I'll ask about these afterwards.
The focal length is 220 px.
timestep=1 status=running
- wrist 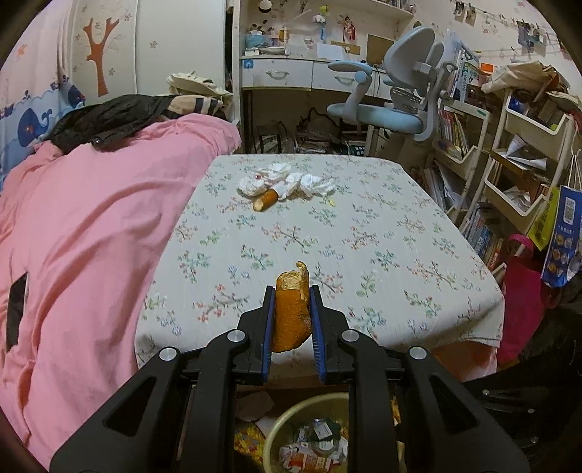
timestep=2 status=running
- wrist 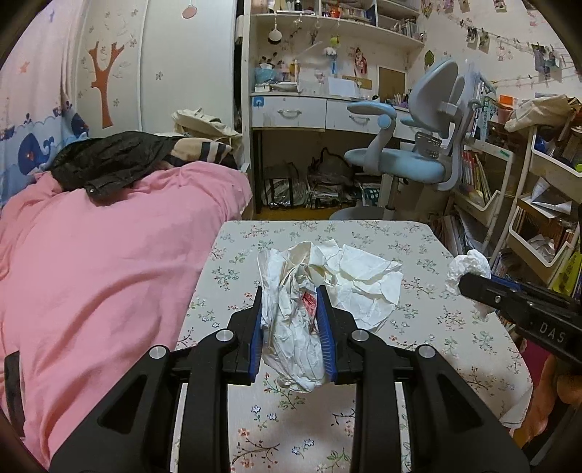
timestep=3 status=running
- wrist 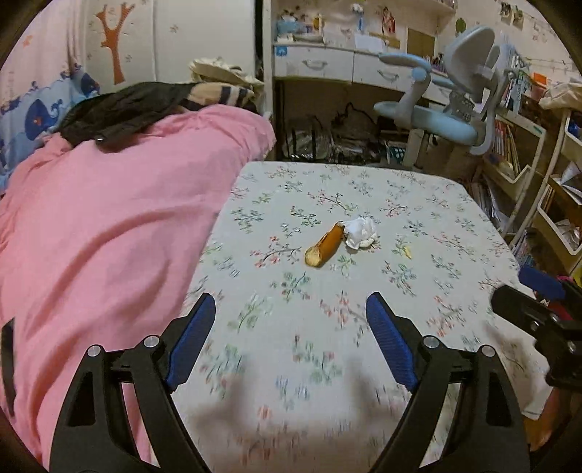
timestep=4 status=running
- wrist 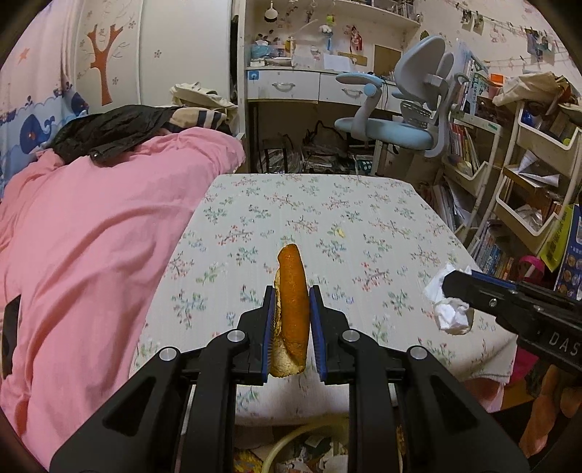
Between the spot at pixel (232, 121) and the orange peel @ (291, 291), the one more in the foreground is the orange peel @ (291, 291).
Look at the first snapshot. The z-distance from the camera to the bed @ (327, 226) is 0.34 m.
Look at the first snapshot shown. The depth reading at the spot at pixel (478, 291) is 0.22 m.
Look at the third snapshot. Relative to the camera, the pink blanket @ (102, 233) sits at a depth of 0.18 m.
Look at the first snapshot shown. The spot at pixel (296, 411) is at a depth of 0.26 m.
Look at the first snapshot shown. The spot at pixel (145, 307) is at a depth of 0.20 m.
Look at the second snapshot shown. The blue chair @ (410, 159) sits 0.66 m from the camera.
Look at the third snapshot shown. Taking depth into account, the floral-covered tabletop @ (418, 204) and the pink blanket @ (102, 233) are 0.46 m apart.
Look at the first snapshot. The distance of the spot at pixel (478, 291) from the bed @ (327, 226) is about 0.25 m.
